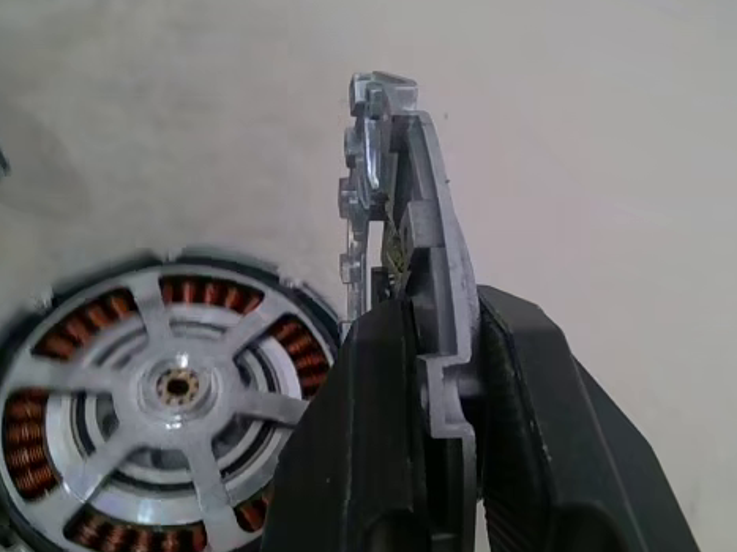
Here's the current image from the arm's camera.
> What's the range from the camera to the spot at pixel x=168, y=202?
8.9 inches
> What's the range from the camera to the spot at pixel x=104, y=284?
6.3 inches
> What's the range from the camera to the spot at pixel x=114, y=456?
5.4 inches
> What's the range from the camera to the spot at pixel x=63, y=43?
10.6 inches
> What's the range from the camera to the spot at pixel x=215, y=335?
6.3 inches
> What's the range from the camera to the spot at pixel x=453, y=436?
2.6 inches
